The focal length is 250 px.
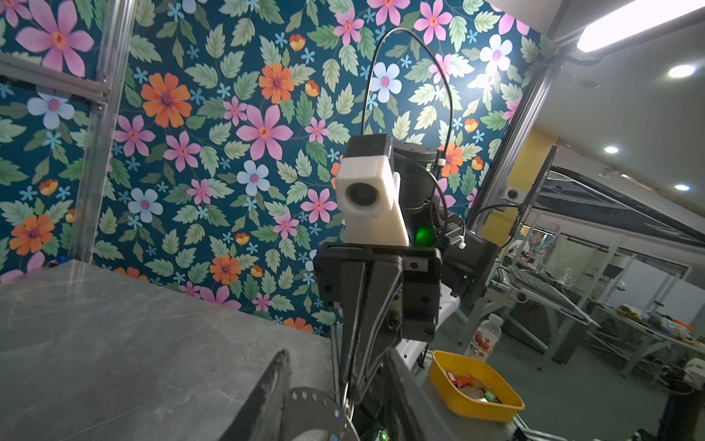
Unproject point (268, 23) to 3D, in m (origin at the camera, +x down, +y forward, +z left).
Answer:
(-0.454, 0.599, 0.169)

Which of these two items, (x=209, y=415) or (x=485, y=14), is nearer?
(x=209, y=415)

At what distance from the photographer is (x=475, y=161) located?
70.9cm

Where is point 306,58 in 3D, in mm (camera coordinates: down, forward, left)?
(-389, 621, 80)

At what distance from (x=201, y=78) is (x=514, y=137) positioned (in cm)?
83.9

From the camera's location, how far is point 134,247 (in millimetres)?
692

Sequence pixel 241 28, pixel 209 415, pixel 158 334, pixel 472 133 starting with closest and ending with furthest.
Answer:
pixel 209 415, pixel 158 334, pixel 241 28, pixel 472 133

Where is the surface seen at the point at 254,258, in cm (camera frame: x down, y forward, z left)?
(9.8, 72.9, 24.7)

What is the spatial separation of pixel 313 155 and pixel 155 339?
53.2cm

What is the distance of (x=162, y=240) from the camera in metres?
0.694

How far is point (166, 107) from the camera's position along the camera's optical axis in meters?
0.625

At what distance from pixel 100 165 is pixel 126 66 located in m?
0.238

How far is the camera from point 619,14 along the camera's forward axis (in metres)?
0.492

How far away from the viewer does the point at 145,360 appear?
0.463 metres

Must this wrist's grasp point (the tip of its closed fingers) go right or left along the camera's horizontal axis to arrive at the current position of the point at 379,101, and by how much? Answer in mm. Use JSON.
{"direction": "right", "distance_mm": 109}

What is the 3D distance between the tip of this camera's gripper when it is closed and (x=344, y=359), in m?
0.058

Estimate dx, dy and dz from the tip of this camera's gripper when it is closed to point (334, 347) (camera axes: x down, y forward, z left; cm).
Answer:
(27.7, 60.2, 1.1)

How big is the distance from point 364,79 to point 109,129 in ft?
2.145

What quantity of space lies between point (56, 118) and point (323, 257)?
70.2 cm

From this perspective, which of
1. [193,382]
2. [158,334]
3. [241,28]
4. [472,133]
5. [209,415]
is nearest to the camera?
[209,415]

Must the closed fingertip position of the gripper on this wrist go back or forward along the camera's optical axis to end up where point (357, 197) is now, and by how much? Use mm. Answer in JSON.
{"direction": "forward", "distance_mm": 78}

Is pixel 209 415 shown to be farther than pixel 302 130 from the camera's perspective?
No

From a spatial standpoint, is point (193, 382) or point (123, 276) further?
point (123, 276)

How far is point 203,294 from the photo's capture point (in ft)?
2.416

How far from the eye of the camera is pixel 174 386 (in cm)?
44.3

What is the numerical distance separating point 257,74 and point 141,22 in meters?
0.281

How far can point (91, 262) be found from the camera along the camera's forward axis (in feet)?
2.264
